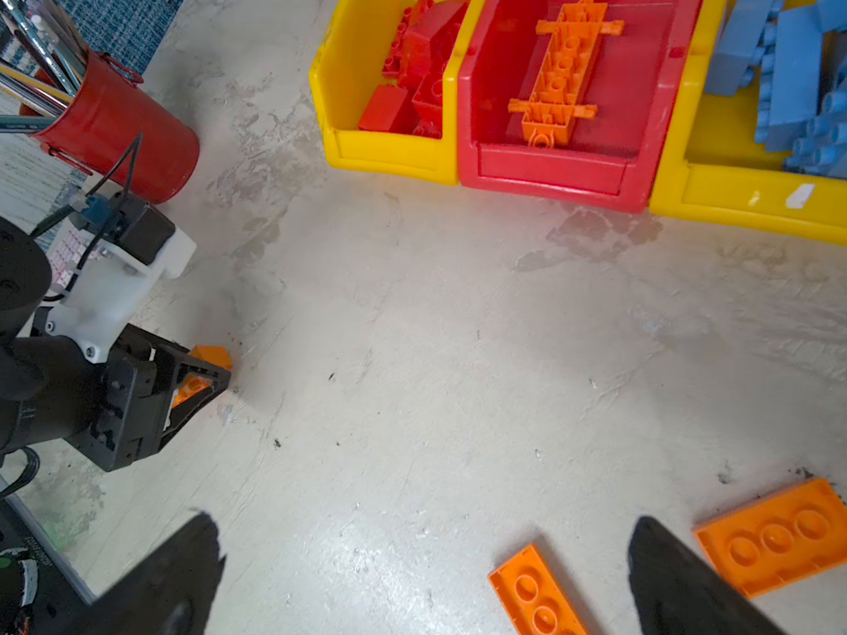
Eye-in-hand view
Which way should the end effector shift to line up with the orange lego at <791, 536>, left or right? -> Right!
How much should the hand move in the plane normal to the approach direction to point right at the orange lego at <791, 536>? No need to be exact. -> Move the gripper 18 cm right and 9 cm down.
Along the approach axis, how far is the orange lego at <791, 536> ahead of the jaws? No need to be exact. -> I'd say 7 cm.
